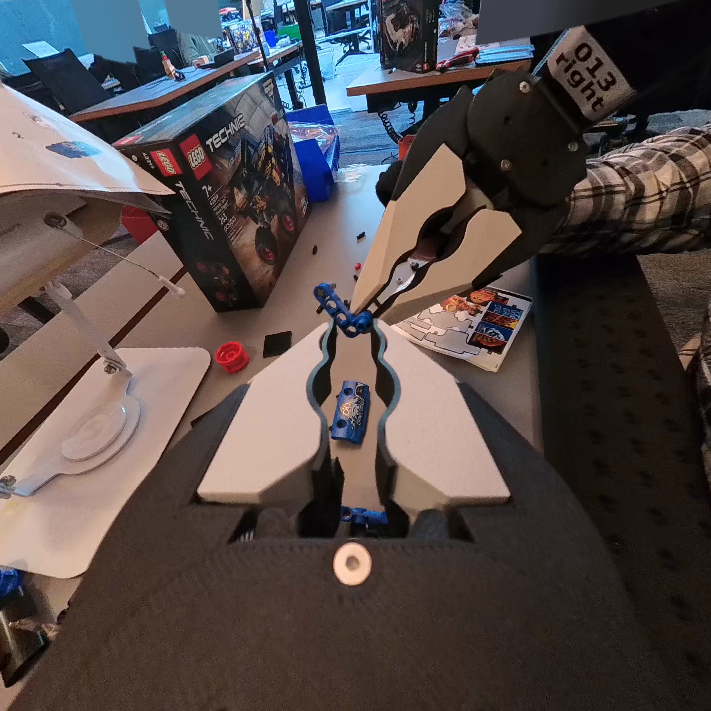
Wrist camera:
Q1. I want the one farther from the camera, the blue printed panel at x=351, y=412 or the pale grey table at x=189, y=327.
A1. pale grey table

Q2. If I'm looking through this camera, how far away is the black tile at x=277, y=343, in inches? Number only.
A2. 13.7

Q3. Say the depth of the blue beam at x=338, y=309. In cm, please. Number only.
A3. 14.9

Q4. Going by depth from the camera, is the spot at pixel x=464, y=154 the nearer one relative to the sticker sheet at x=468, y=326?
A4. yes

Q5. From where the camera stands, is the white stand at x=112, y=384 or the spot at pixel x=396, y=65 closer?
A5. white stand at x=112, y=384

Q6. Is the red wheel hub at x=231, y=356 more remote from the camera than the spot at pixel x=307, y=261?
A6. no

